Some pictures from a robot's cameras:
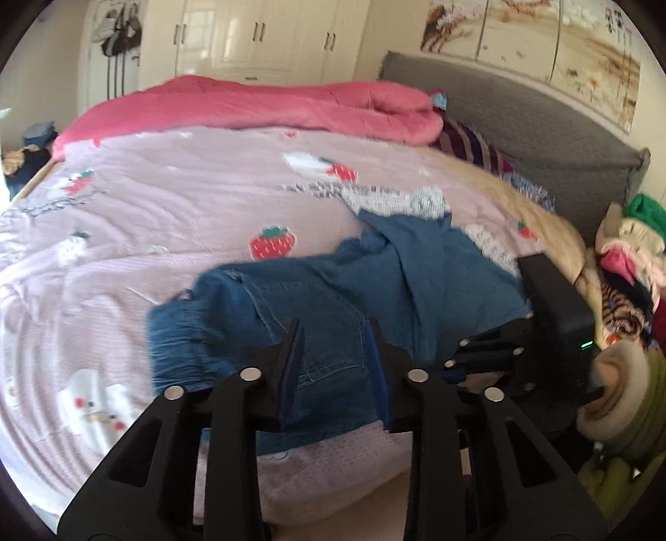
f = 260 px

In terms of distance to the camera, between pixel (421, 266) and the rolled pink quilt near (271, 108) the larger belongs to the rolled pink quilt near (271, 108).
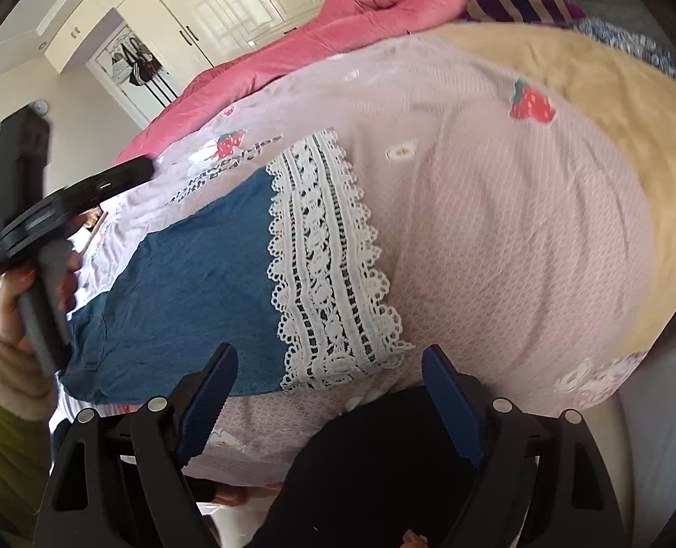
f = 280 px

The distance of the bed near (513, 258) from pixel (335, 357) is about 11.5 centimeters.
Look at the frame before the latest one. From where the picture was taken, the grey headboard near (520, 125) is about 97.0 centimeters away.
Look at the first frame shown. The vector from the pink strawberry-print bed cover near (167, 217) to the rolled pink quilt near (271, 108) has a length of 52.7 centimeters.
